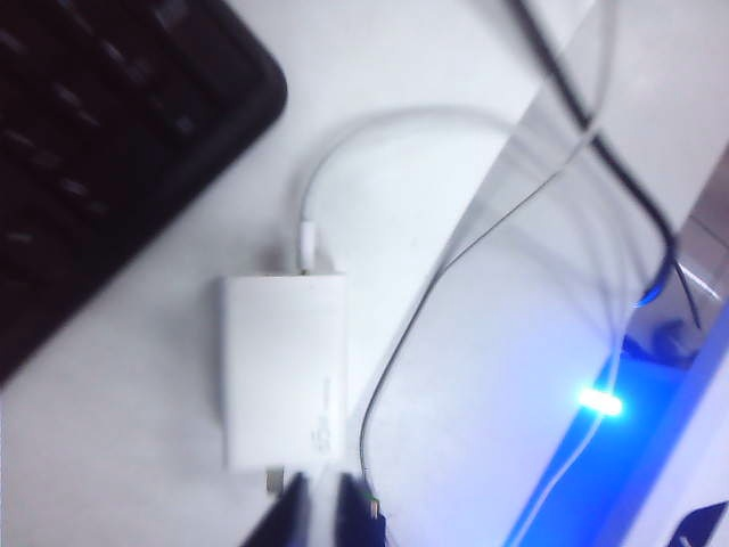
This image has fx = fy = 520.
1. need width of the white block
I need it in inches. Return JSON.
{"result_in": 1.7}
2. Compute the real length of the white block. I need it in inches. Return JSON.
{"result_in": 2.7}
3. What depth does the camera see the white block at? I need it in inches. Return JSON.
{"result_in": 7.0}
